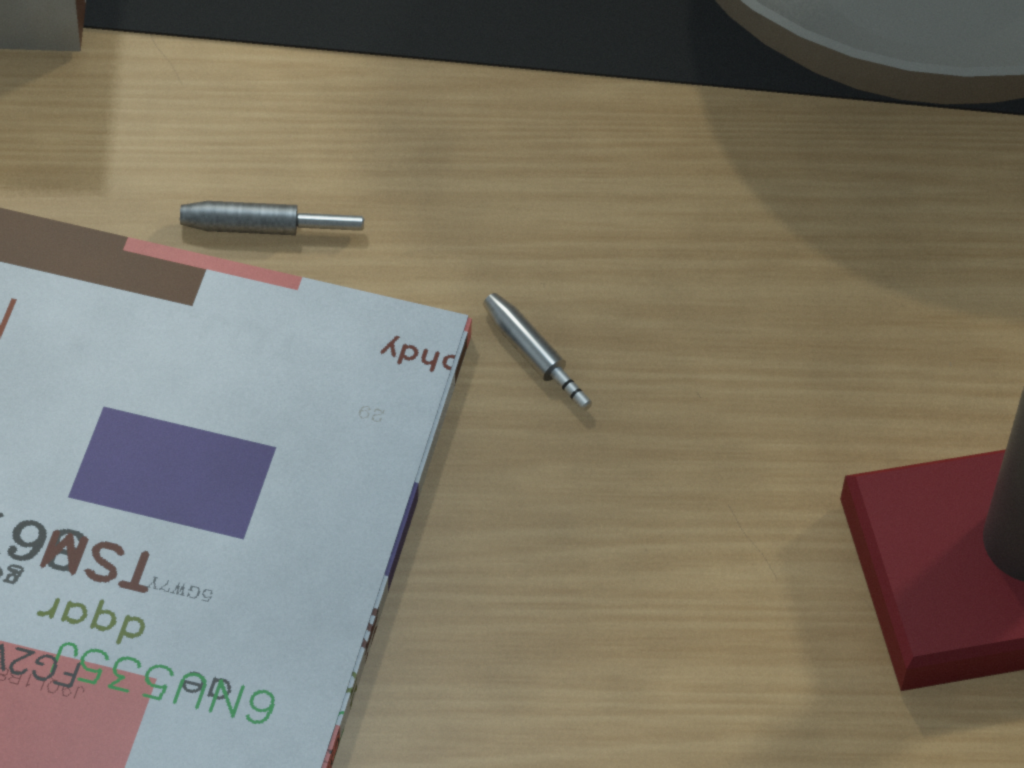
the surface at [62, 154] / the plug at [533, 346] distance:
14.2 cm
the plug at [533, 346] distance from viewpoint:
88.6 cm
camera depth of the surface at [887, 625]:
84.2 cm
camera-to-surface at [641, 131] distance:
93.7 cm
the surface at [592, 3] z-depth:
96.1 cm
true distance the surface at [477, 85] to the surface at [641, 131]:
4.7 cm
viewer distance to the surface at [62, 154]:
92.5 cm
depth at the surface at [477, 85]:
94.4 cm
